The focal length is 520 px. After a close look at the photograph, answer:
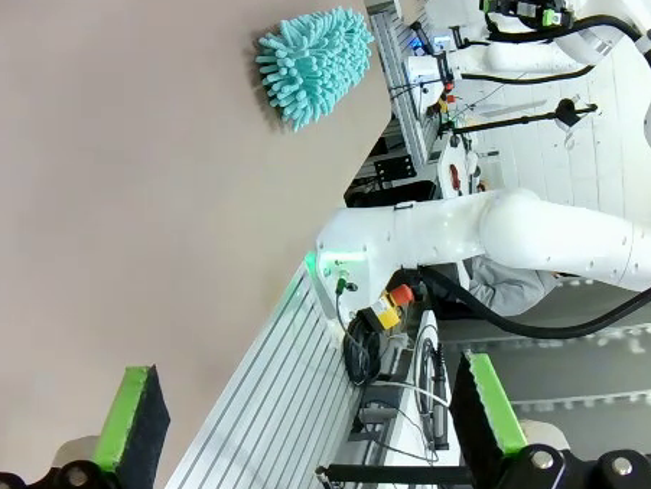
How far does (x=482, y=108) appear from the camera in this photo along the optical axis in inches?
120.82

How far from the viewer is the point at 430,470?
588mm

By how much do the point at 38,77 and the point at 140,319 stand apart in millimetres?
166

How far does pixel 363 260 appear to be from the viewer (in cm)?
88.6

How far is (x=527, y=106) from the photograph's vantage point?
2.933 m

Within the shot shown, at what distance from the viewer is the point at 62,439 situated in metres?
0.254

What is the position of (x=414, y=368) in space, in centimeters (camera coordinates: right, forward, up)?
(20.2, 114.3, -27.8)

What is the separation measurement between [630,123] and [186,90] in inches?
136.46

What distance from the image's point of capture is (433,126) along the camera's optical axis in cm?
223.1

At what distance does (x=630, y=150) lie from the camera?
10.281 ft

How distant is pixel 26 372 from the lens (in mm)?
239

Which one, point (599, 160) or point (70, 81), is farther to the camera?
point (599, 160)

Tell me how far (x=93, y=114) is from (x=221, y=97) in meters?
0.155

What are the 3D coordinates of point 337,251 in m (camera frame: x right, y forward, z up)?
(0.020, 0.891, -0.012)

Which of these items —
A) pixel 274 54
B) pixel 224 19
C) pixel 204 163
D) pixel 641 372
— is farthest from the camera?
pixel 641 372

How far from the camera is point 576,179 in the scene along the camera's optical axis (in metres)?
3.386

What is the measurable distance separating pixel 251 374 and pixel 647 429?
3167 mm

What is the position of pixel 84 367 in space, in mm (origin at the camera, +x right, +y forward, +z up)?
(-139, 277, -72)

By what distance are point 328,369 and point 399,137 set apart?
4.730 feet

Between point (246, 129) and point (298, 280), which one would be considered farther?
point (298, 280)

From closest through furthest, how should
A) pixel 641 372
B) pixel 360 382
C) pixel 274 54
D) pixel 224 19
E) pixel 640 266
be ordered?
pixel 224 19 < pixel 274 54 < pixel 640 266 < pixel 360 382 < pixel 641 372

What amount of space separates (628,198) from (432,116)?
2.085 meters

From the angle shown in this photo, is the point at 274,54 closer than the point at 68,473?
No
